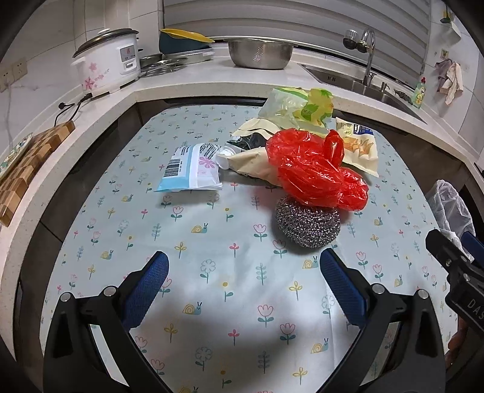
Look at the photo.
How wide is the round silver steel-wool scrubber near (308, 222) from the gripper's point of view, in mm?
43
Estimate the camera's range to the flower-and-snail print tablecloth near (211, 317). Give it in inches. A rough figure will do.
6
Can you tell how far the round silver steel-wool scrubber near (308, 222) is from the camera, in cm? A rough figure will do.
18
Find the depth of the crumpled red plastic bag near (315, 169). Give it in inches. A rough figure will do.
7
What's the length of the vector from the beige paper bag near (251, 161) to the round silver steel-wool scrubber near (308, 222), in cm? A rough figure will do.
11
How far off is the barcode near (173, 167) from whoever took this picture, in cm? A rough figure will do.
23
